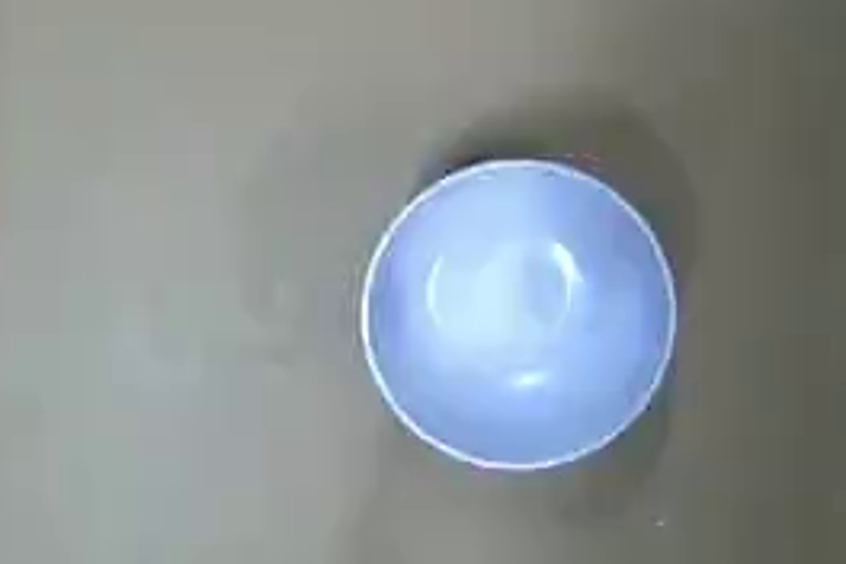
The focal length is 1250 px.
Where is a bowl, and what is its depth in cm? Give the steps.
Position in the image: (517, 290)
Endpoints: (363, 315), (674, 315)
Size in the image = 674 - 363 = 311 px
Physical size ≈ 13.8 cm
Distance = focal length · physical size / size in the image = 1250 · 13.8 / 311 = 55.5 cm
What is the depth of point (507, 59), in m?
0.592
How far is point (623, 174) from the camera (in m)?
0.595
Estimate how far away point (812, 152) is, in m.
0.594
